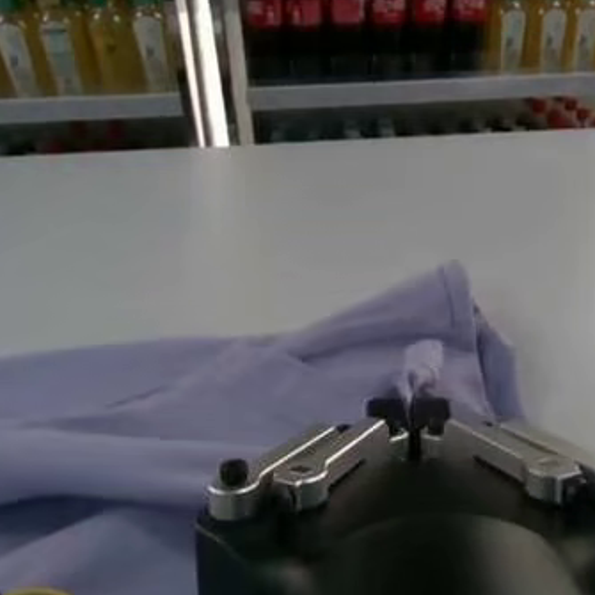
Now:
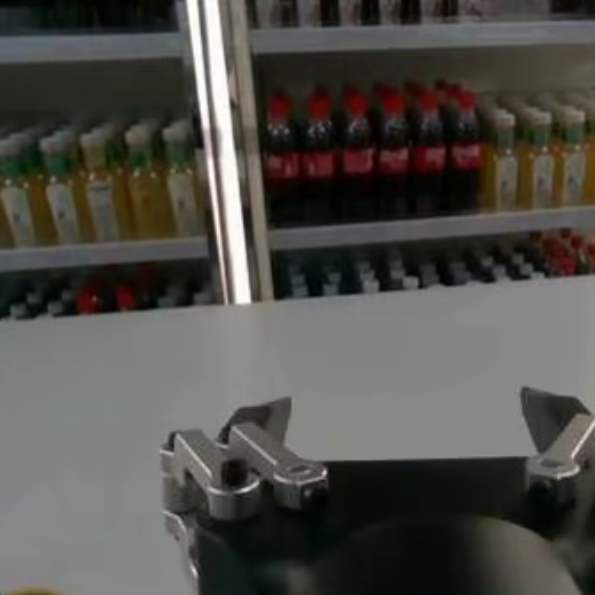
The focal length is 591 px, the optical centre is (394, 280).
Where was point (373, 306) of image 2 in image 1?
[366, 152]
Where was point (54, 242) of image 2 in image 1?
[9, 94]
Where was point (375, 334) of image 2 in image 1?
[363, 181]
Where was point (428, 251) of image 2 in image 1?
[423, 120]
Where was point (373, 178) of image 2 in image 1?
[365, 30]
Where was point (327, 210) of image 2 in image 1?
[314, 66]
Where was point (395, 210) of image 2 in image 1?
[388, 69]
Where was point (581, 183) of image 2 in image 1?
[594, 45]
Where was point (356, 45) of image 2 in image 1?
out of view
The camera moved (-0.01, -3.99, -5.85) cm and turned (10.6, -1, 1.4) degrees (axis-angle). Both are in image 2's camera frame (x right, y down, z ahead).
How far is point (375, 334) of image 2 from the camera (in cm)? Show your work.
Same point in image 1: (363, 181)
Lens distortion: small
With the camera's turn undone = (363, 181) rotated by (-10.6, 1, -1.4) degrees = (373, 292)
Shift in y = 292 − 334 = -42 px
Pixels from centre = 292 − 280 = 12 px
Depth = (focal length × move down − pixels from centre × move ahead) / shift = (591 × (-3.99) − 12 × (-5.85)) / (-42) = (-2358.09 − (-70.2)) / (-42) = -2287.89 / (-42) = 54.5 cm
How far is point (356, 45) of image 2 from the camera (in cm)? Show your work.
Same point in image 1: out of view, so can't triangulate
Depth by eye ≈ 105.2 cm
